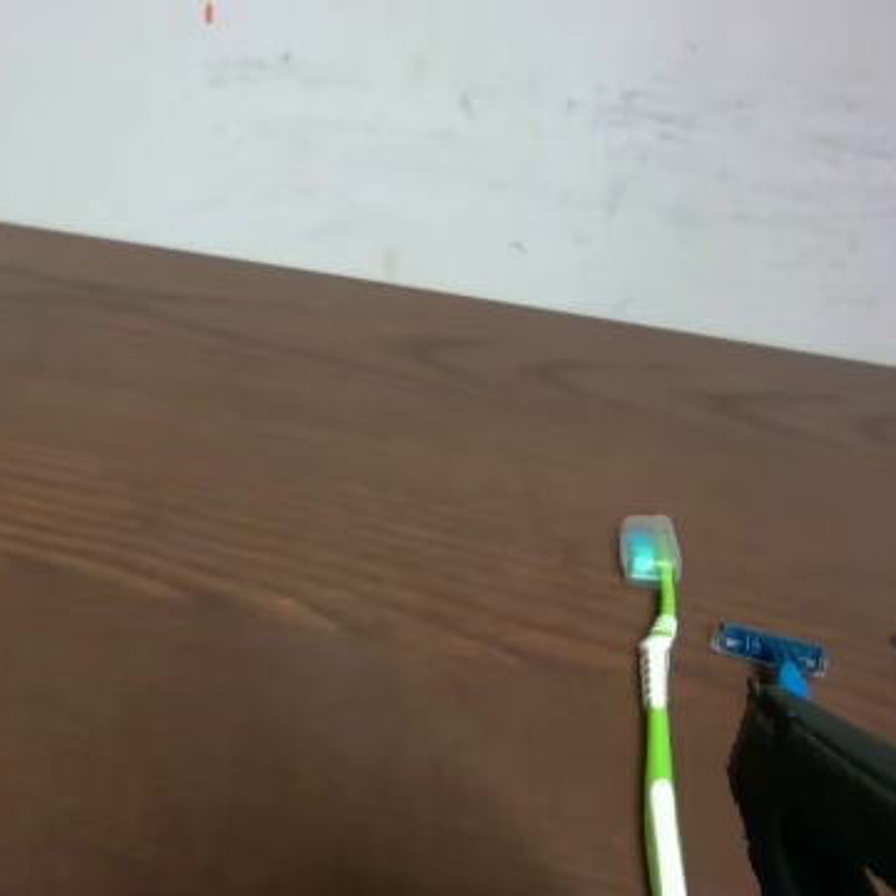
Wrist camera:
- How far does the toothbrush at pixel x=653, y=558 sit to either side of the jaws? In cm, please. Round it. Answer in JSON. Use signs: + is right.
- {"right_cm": 14}
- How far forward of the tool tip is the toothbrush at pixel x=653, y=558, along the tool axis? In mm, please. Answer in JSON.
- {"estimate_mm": 228}
